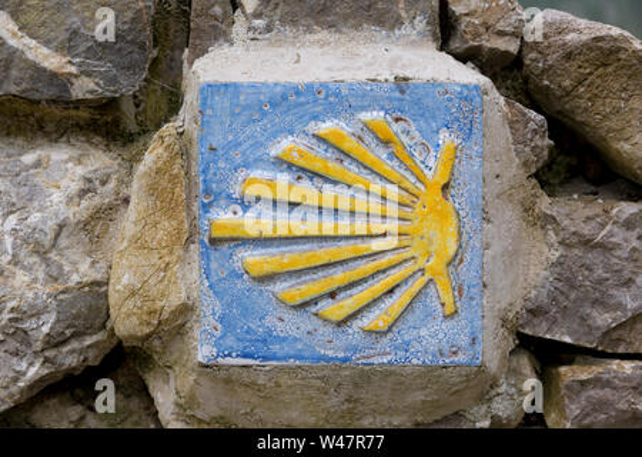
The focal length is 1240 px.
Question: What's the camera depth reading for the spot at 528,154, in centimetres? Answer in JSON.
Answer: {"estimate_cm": 69.5}

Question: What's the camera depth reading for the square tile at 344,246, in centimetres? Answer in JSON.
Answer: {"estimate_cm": 65.4}

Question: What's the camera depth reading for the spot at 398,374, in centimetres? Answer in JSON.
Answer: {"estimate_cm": 66.2}

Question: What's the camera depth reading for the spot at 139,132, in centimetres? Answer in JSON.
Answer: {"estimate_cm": 71.4}

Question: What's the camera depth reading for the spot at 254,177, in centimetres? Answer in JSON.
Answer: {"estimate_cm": 65.6}

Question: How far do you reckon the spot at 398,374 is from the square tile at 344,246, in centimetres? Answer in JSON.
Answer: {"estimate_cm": 7.5}

